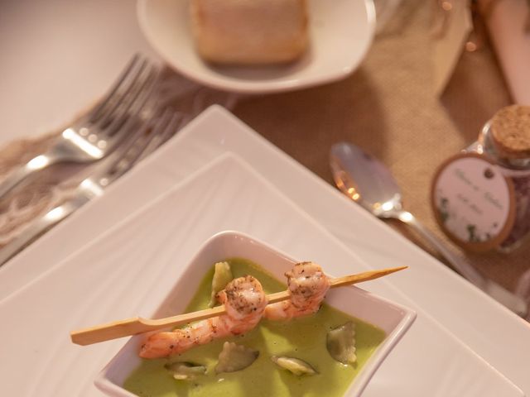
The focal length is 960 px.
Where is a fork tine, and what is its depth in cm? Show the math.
Pixel: (132, 107)
Edges: (109, 142), (157, 69)
Apparent size = √((157 − 109)² + (142 − 69)²) = 87 px
Real size ≈ 4.0 cm
Distance from the camera = focal length × real size ÷ apparent size = 960 × 4.0 ÷ 87 = 44.1 cm
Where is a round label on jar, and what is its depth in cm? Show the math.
Pixel: (473, 202)
Edges: (455, 155), (491, 248)
Apparent size = √((491 − 455)² + (248 − 155)²) = 100 px
Real size ≈ 4.1 cm
Distance from the camera = focal length × real size ÷ apparent size = 960 × 4.1 ÷ 100 = 39.4 cm
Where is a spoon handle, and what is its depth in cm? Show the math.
Pixel: (468, 269)
Edges: (397, 212), (526, 313)
Apparent size = √((526 − 397)² + (313 − 212)²) = 164 px
Real size ≈ 6.7 cm
Distance from the camera = focal length × real size ÷ apparent size = 960 × 6.7 ÷ 164 = 39.2 cm
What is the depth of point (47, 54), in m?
0.479
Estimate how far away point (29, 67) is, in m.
0.471
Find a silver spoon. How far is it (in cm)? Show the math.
Pixel: (389, 205)
Edges: (331, 150), (523, 316)
Apparent size = √((523 − 331)² + (316 − 150)²) = 254 px
Real size ≈ 11.1 cm
Distance from the camera = focal length × real size ÷ apparent size = 960 × 11.1 ÷ 254 = 42.0 cm
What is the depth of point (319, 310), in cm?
34.7
